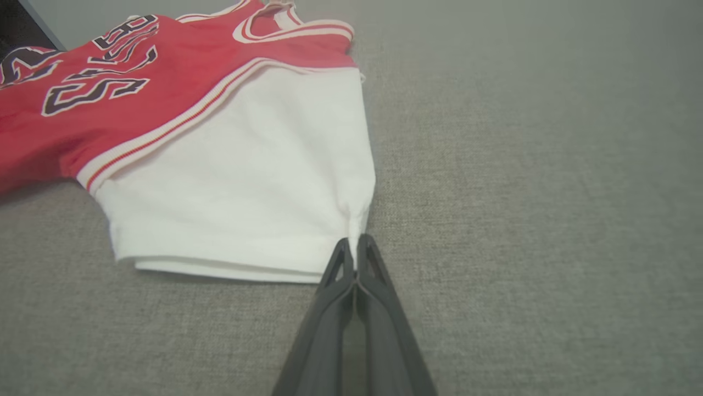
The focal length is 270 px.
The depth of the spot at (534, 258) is 97 mm.
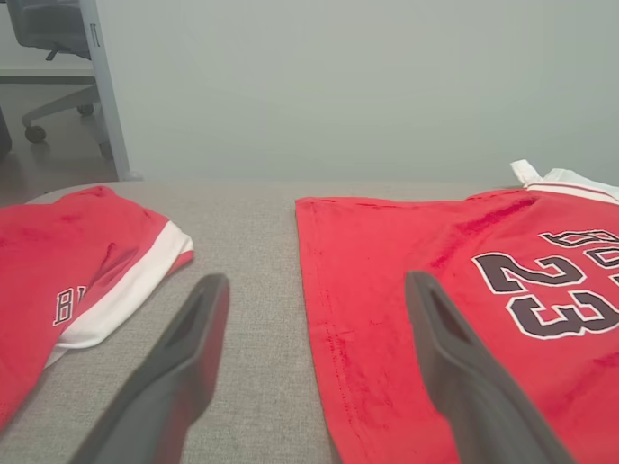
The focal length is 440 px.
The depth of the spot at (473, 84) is 768 mm.
